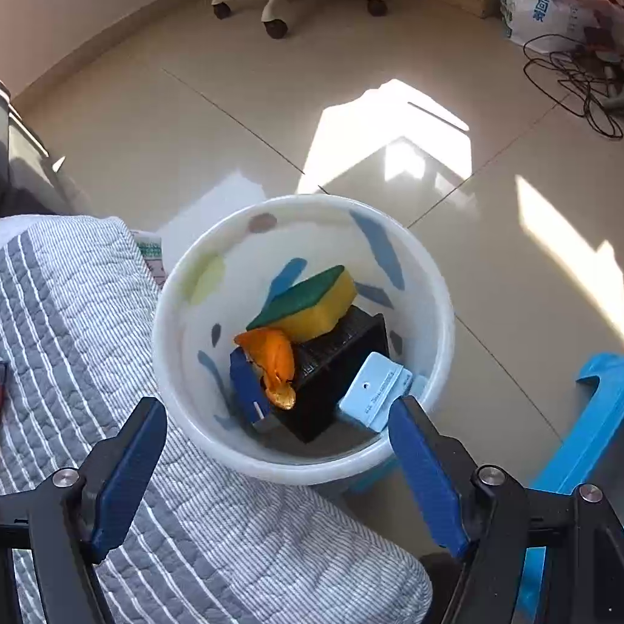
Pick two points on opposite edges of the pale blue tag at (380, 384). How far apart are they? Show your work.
Actual size: about 5.0 cm
Edges: (357, 422), (394, 362)
Size in pixels = sqrt((394 - 357)^2 + (422 - 362)^2) = 70 px
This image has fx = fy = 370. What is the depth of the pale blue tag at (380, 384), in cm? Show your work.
Distance from the camera = focal length * actual size / size in pixels = 370 * 5.0 / 70 = 26.4 cm
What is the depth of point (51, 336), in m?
0.301
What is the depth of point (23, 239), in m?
0.361
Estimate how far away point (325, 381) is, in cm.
28.4
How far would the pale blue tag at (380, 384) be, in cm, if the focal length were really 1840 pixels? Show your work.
Distance from the camera = focal length * actual size / size in pixels = 1840 * 5.0 / 70 = 131.4 cm
